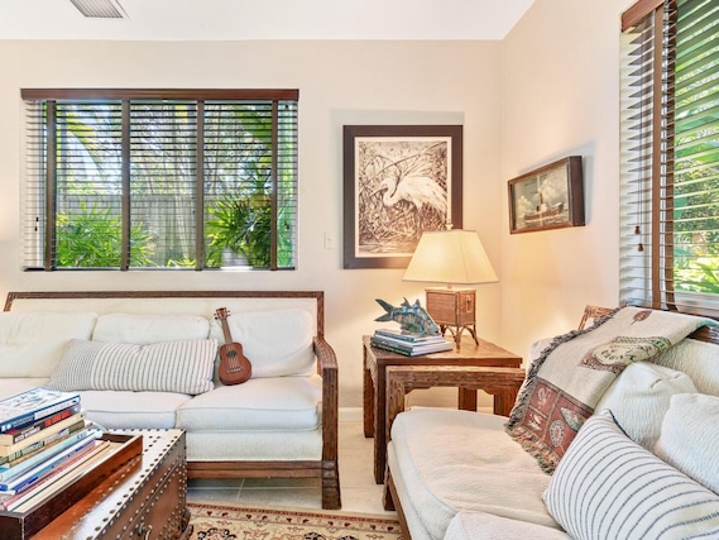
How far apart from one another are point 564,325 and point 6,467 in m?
2.19

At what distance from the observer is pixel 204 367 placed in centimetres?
218

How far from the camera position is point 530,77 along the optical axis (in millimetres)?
2497

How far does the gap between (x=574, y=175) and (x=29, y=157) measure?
325 cm

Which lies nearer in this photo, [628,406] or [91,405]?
[628,406]

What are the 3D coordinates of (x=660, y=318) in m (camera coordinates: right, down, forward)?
(0.95, 0.15, 1.39)

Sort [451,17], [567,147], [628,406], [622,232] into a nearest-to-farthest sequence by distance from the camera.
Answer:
[628,406], [622,232], [567,147], [451,17]

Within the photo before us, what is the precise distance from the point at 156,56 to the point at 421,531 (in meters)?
3.03

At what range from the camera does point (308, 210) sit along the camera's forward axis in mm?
2862

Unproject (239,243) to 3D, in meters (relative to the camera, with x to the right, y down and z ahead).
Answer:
(-0.80, -0.18, 2.91)

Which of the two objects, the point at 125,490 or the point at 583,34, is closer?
the point at 125,490

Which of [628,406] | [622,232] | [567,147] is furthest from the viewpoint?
[567,147]

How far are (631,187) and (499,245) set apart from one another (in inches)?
46.4

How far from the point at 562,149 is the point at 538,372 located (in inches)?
46.3

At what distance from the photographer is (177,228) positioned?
289cm

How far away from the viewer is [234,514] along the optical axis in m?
1.84

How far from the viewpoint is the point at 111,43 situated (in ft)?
9.18

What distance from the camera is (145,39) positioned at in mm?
2792

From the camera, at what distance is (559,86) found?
2.20m

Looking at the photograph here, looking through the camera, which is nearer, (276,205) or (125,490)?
(125,490)

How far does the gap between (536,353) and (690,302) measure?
0.55 metres

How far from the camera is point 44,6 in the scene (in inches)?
96.1

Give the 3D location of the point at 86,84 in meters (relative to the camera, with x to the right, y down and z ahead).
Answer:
(-1.76, -1.20, 2.81)
